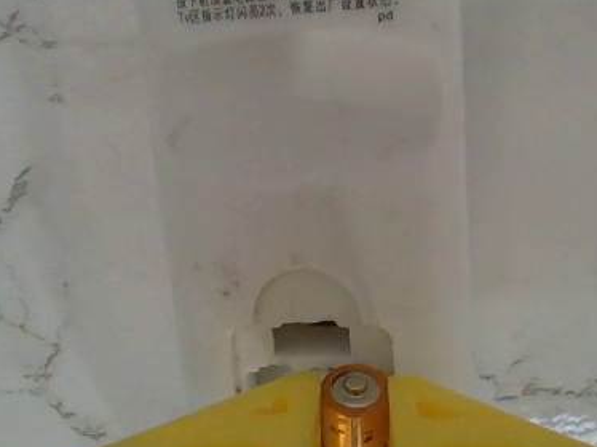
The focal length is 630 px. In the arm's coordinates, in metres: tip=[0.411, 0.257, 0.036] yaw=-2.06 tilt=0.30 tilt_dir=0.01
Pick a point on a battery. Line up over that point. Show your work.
Battery: pixel (353, 398)
Where the gripper would land: (354, 407)
Gap right in the picture ≈ 0.000 m
Gap up in the picture ≈ 0.006 m
Picture right, in the arm's axes = (cos(yaw), sin(yaw)) = (cos(-2.06), sin(-2.06)) = (-0.470, -0.883)
Picture up, in the arm's axes = (-sin(yaw), cos(yaw)) = (0.883, -0.470)
Move = gap right · picture right + gap up · picture up = 0.000 · (-0.470, -0.883) + 0.006 · (0.883, -0.470) = (0.005, -0.003) m
New position = tip + move = (0.411, 0.257) + (0.005, -0.003) = (0.416, 0.254) m
Length of the move = √(0.005² + (-0.003)²) = 0.006 m
Lined up already (within 0.02 m)? 0.006 < 0.02, so yes
